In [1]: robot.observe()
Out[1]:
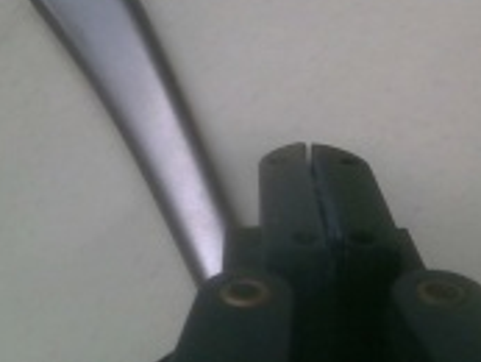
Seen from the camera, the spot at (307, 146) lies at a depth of 12 cm.
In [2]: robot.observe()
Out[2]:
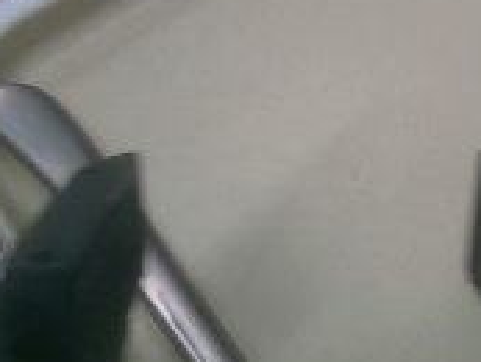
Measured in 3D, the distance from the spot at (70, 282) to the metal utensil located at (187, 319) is 7 cm.
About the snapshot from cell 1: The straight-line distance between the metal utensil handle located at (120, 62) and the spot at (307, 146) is 4 cm.
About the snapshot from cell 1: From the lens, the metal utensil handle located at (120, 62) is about 12 cm away.
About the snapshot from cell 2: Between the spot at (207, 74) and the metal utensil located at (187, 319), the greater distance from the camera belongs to the spot at (207, 74).
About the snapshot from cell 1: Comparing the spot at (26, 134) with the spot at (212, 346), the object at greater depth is the spot at (26, 134).
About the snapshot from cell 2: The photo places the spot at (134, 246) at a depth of 9 cm.
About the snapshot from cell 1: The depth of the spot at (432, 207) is 11 cm.
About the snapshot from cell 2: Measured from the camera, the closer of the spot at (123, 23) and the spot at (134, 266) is the spot at (134, 266).
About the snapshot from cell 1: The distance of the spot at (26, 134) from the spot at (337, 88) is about 6 cm.
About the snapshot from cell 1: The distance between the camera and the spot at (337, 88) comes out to 12 cm.
